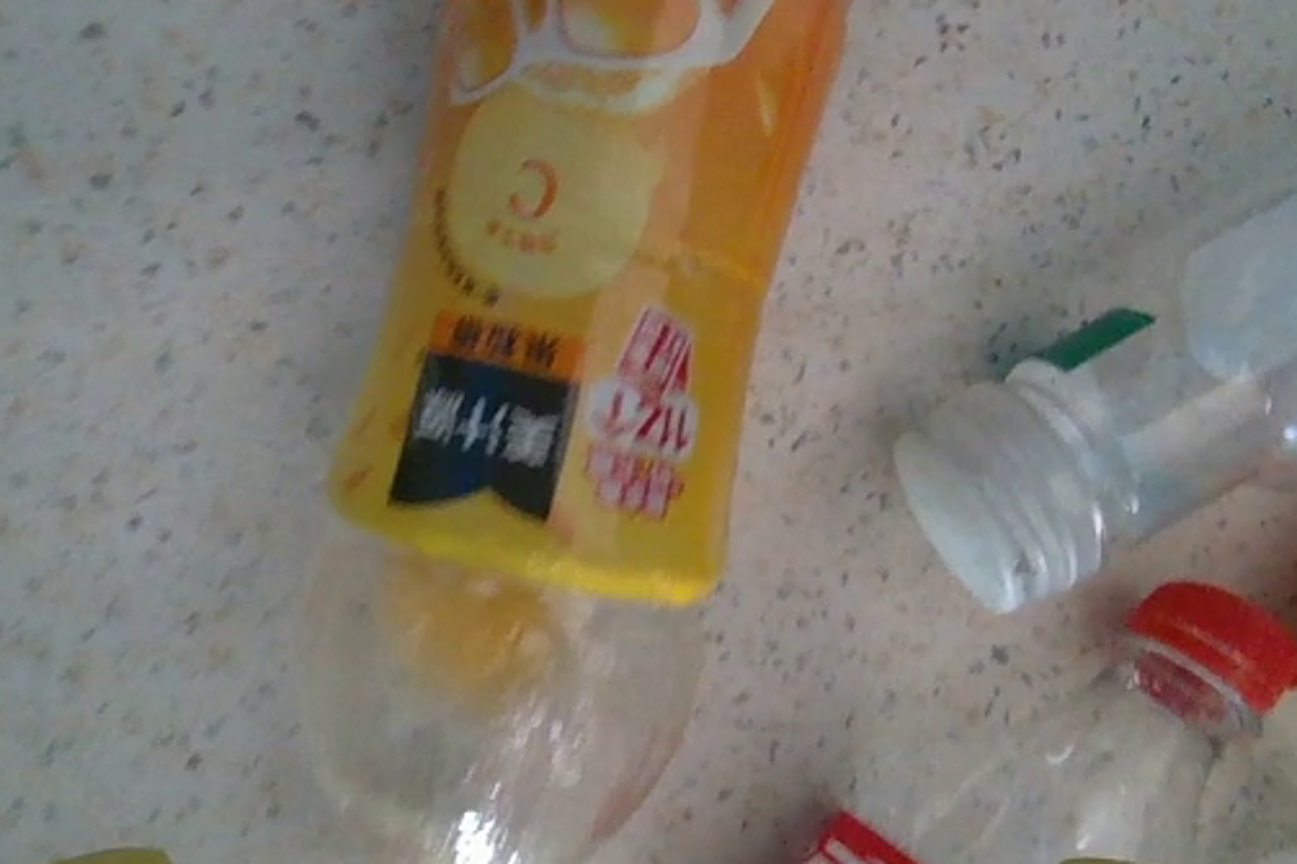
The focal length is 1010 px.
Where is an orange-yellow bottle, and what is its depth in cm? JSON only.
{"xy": [635, 70], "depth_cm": 12.4}
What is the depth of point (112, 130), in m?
0.17
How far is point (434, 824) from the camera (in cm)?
14.5
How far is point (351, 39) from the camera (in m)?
0.17
